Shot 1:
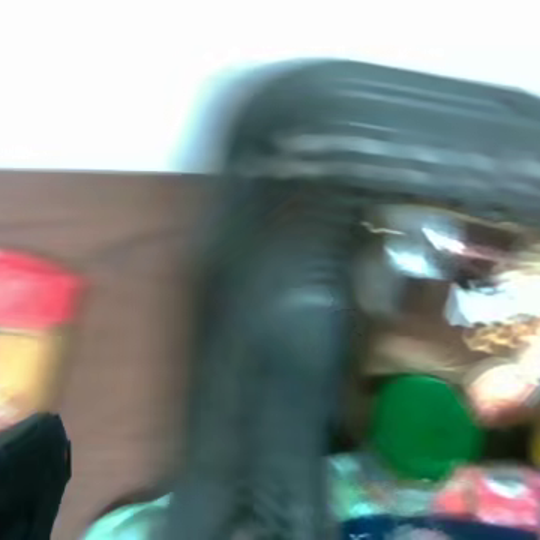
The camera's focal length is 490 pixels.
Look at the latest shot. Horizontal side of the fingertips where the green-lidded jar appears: right
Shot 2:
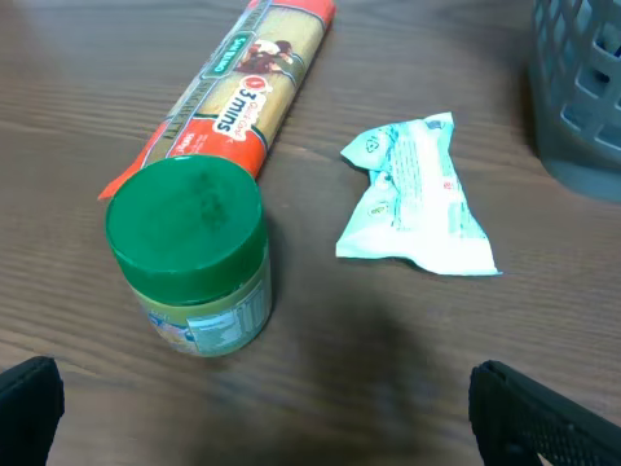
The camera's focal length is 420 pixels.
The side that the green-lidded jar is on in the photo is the left.
